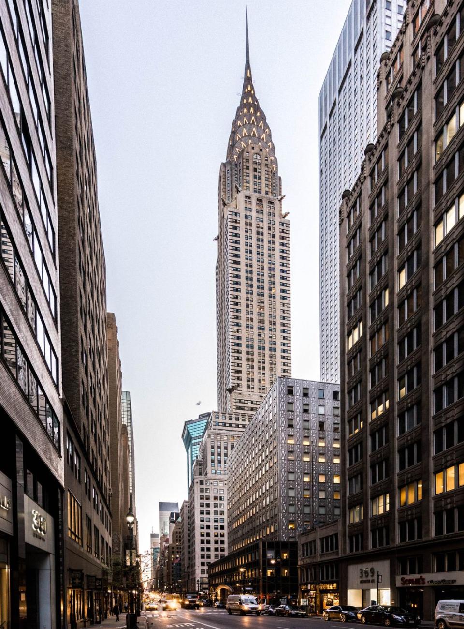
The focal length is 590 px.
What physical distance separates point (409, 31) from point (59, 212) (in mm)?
40874

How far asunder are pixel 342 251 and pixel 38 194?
51906 millimetres

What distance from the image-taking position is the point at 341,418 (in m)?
71.8

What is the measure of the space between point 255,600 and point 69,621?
3784 cm

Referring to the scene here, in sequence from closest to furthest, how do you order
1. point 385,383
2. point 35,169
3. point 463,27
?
1. point 35,169
2. point 463,27
3. point 385,383

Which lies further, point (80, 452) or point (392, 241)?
point (392, 241)

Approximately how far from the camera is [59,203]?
45875 mm

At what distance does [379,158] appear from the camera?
2522 inches

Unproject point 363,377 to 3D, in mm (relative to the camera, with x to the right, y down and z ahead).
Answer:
(14362, 6878, 64500)

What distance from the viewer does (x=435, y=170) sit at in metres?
49.6

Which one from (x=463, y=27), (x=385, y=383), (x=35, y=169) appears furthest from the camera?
(x=385, y=383)

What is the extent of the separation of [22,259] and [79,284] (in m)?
23.3

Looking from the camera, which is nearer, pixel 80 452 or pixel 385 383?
pixel 80 452

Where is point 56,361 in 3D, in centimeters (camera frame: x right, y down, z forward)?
(-1047, 278, 3525)

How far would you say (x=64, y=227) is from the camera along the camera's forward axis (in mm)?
45562

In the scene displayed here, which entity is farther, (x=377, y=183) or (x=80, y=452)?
(x=377, y=183)

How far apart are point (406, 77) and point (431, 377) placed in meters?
32.2

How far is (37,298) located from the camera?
28703mm

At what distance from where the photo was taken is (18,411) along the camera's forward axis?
22.7 metres

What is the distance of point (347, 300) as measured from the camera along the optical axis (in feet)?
240

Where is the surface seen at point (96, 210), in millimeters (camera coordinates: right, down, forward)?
(-17434, -13394, 76062)

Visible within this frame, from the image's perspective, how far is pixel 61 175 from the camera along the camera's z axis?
151ft

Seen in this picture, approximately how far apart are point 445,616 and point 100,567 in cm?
3876
